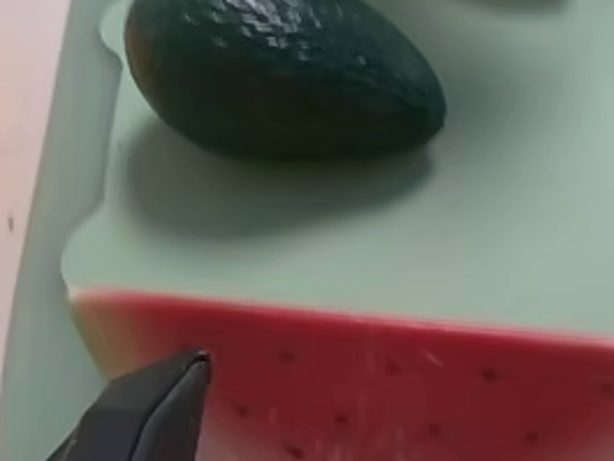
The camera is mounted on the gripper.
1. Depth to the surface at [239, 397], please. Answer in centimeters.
17.3 centimeters
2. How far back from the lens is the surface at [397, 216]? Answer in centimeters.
26.3 centimeters
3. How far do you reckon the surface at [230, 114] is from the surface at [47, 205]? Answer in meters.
0.068 meters
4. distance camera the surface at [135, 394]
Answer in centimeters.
10.9 centimeters
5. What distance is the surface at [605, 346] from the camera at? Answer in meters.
0.156 meters
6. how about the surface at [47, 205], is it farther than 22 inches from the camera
nope
